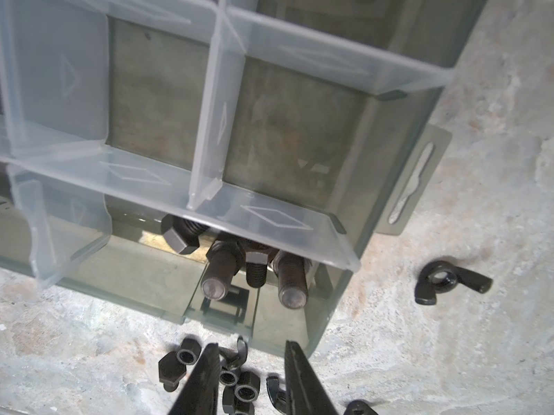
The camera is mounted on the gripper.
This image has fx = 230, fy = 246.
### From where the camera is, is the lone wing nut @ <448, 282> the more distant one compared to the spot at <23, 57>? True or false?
True

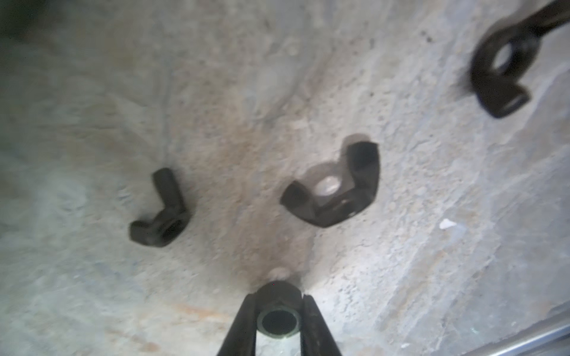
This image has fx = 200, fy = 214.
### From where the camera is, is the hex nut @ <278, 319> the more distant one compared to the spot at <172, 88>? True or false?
True

